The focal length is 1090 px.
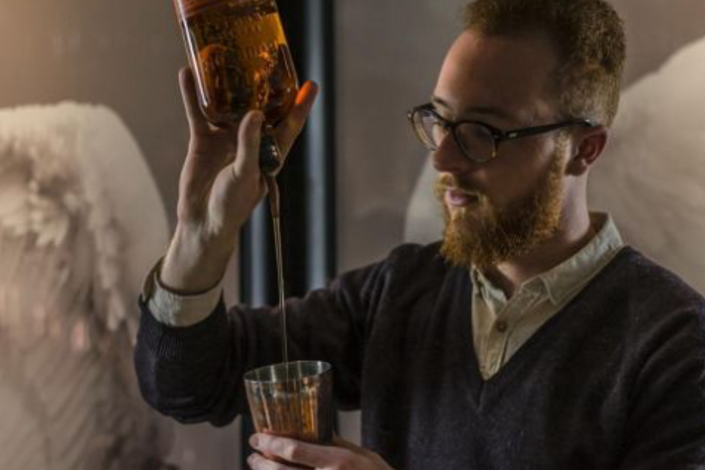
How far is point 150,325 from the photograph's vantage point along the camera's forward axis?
57.1 inches

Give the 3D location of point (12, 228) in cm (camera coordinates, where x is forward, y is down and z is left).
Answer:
(177, -1, 55)

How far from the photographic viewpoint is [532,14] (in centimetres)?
145

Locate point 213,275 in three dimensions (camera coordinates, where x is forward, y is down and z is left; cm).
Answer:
(143, 5, 18)

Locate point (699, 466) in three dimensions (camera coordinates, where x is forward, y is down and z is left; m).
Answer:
(1.24, 0.26, -0.39)

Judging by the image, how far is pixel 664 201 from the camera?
6.52ft

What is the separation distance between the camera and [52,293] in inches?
71.3

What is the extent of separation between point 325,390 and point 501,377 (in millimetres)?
322

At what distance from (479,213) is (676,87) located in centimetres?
73

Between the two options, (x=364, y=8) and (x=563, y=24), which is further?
(x=364, y=8)

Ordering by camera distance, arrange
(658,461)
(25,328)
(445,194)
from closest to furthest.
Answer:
(658,461) → (445,194) → (25,328)

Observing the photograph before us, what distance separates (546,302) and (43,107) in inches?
35.0

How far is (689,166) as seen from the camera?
6.50 feet

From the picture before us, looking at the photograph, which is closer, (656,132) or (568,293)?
(568,293)

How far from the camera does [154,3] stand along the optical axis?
1.86 metres

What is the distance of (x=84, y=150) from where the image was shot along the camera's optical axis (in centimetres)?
183

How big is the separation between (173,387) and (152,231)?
0.50 meters

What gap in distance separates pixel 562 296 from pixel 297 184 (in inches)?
26.9

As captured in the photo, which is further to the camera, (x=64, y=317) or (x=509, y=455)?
(x=64, y=317)

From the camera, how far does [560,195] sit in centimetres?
146

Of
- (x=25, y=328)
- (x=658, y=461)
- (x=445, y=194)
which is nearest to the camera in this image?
(x=658, y=461)

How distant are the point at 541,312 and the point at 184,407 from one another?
504mm

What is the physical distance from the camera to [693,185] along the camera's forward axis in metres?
1.99
